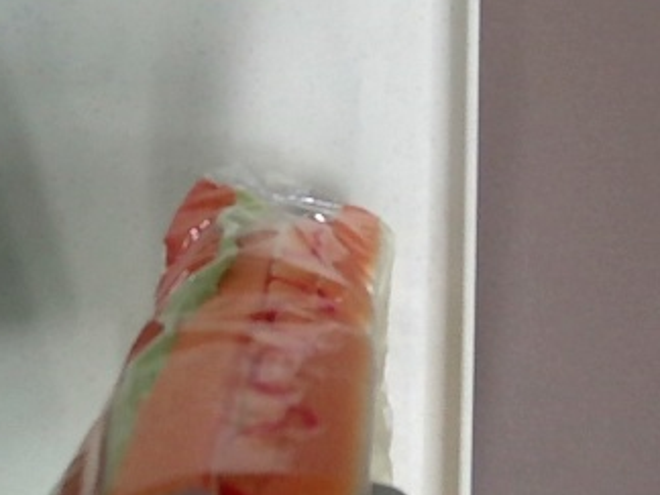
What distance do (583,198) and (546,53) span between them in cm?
4.5

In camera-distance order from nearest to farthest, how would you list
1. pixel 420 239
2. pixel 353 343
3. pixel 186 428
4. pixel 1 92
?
pixel 186 428
pixel 353 343
pixel 1 92
pixel 420 239

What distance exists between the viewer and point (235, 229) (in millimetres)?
144

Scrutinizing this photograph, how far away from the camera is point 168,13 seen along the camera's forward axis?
210 millimetres

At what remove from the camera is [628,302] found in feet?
0.801

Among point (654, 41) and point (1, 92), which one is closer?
point (1, 92)

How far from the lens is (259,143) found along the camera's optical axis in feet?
0.709

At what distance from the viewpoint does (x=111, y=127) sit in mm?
208

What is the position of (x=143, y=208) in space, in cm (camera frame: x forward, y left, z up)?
(21.1, 5.0, 1.1)

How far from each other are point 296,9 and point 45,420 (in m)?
0.130

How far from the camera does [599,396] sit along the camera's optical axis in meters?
0.244

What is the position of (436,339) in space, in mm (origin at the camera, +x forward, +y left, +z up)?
(229, -30, -26)

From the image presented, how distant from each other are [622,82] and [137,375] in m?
0.188

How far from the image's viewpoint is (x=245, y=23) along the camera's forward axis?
0.701ft

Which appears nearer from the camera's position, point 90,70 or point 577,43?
point 90,70

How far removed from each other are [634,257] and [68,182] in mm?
169

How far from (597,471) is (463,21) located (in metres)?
0.141

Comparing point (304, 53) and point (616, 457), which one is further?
point (616, 457)

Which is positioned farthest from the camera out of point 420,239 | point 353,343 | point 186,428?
point 420,239

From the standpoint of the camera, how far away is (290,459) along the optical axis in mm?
95

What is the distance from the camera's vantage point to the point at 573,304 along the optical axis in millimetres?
241

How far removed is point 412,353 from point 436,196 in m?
0.045

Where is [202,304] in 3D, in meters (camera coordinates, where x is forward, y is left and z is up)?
(0.124, 0.020, -0.009)
